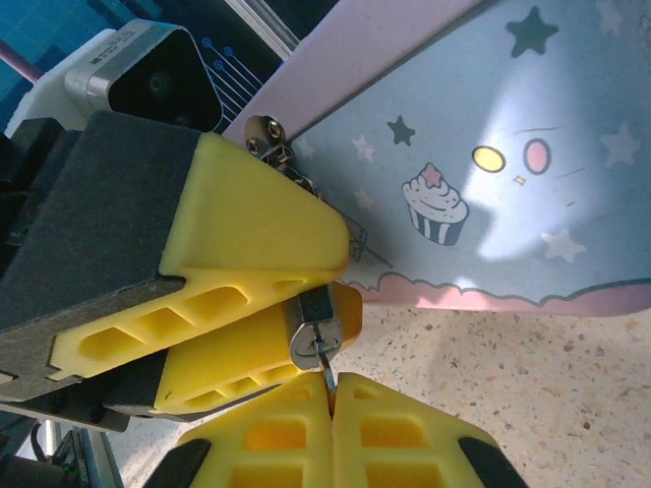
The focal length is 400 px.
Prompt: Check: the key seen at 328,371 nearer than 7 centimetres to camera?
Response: No.

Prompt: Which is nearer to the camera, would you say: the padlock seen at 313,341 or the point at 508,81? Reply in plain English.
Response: In this photo, of the padlock seen at 313,341 and the point at 508,81, the one closer to the camera is the point at 508,81.

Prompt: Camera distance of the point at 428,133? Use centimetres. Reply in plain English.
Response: Along the camera's viewing axis, the point at 428,133 is 7.8 centimetres out.

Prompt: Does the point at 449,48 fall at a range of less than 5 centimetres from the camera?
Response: No.

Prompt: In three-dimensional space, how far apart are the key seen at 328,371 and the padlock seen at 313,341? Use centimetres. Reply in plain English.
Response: Between the key seen at 328,371 and the padlock seen at 313,341, the distance is 0.8 centimetres.

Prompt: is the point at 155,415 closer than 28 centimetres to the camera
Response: Yes.

